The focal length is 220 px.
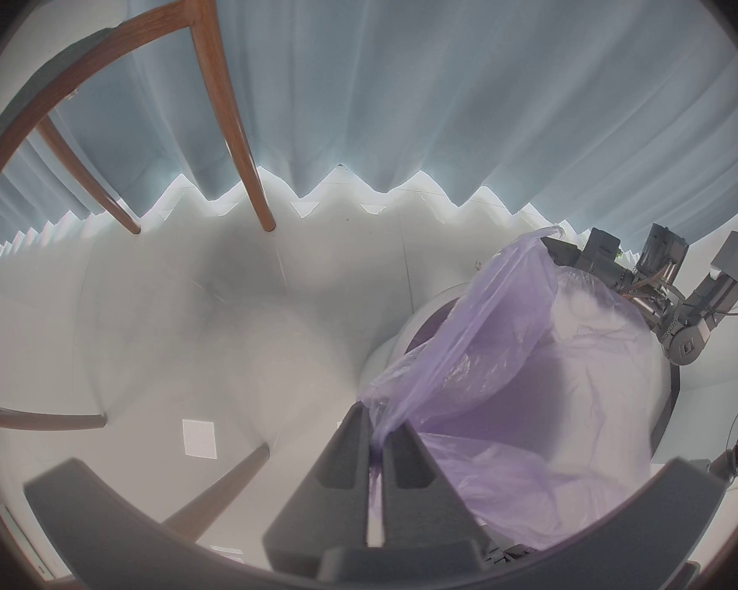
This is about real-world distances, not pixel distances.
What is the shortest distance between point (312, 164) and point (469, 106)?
342 mm

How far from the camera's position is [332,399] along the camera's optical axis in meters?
0.37

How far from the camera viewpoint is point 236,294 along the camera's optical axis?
38.7 cm

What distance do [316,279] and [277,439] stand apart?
0.31 m

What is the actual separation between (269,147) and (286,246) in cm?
21.1

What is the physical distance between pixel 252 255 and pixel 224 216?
5.21 inches

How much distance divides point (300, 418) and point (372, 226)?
0.42 meters

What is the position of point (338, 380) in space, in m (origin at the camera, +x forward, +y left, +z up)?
(0.379, 0.054, -0.153)

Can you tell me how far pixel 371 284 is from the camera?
0.45m

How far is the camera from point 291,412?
34.6cm

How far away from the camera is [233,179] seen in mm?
402

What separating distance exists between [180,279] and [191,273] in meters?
0.03

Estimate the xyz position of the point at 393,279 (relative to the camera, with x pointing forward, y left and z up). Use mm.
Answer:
(462, -51, 34)

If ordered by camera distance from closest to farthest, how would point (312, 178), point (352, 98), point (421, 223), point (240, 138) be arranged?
1. point (240, 138)
2. point (352, 98)
3. point (312, 178)
4. point (421, 223)

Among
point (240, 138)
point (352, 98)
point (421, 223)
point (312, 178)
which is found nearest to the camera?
point (240, 138)

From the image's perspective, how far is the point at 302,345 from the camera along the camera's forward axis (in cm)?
38.4

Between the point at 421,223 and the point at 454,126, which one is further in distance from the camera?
the point at 421,223

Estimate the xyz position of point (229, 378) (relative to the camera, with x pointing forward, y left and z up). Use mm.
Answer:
(340, 251, -150)

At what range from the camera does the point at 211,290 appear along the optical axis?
14.88 inches

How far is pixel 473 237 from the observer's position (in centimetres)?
57.3

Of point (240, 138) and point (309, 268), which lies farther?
point (309, 268)

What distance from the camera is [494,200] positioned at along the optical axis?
0.64 meters

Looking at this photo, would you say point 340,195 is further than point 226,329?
Yes
